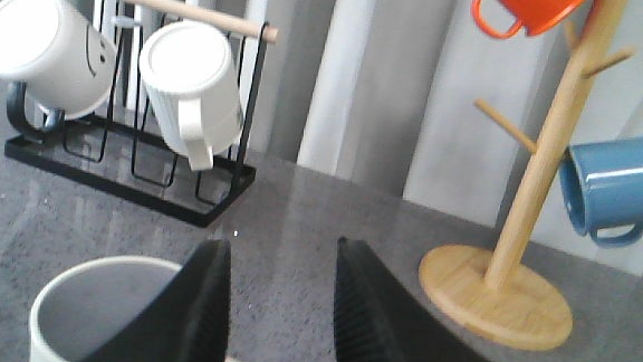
Forward distance along the approach axis, fingertips to the cup @ (x=188, y=70)? -> Around 36.1cm forward.
Advance the TCP 50cm along its approach direction: would it remain short of the blue mug? True or false? -> False.
To grab the blue mug, do I steer left or right? -> Hmm, right.
